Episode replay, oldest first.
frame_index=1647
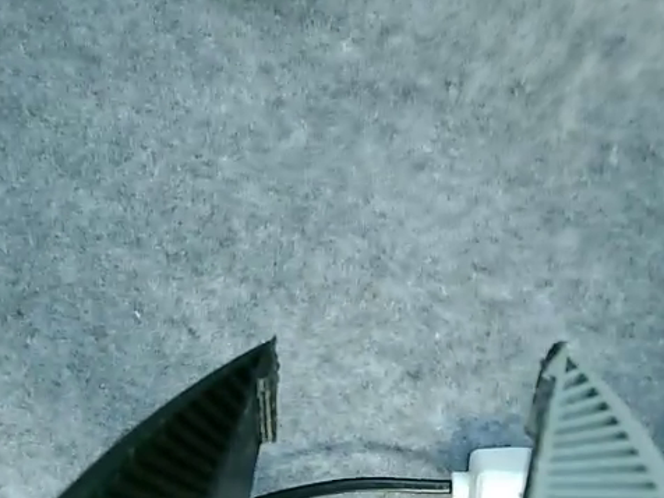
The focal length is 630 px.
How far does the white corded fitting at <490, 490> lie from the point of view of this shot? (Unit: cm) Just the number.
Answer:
23.2
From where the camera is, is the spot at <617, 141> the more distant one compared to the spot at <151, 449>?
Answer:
yes
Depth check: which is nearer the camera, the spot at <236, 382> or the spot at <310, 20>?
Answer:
spot at <236, 382>
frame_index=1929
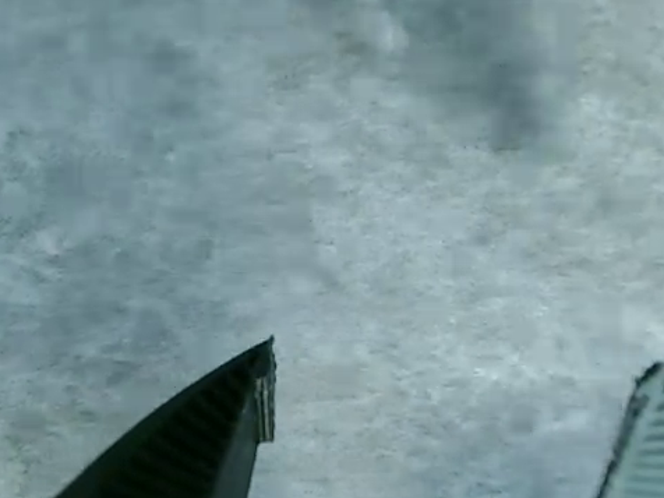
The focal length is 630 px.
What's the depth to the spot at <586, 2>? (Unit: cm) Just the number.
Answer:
16.0
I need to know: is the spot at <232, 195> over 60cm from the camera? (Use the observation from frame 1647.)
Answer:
no
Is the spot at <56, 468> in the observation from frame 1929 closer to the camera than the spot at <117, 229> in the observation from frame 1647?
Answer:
yes
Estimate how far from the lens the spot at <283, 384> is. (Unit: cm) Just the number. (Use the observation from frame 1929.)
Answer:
19.5
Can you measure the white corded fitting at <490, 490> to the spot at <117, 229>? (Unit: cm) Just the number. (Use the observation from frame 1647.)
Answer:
17.9
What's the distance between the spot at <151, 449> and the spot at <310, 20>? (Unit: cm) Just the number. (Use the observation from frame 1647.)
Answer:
18.0
